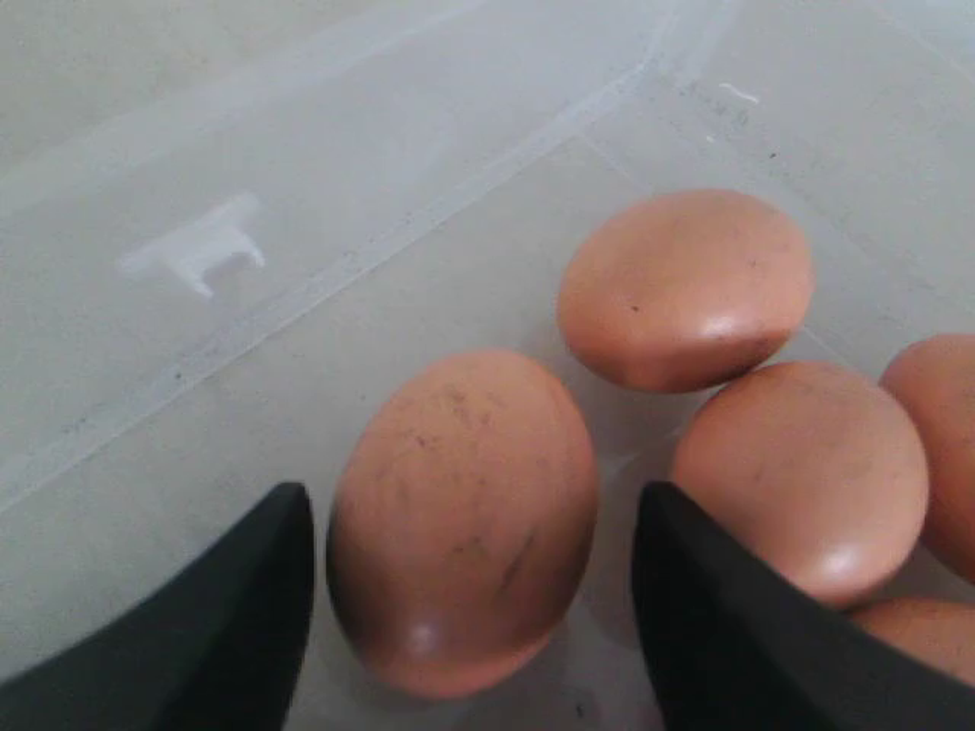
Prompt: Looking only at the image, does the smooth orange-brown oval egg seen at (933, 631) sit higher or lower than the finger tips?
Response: lower

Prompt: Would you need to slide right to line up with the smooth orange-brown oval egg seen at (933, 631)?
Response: yep

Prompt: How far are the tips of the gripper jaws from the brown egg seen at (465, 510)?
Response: 0.019 metres

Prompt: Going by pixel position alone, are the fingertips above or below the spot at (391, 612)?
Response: above

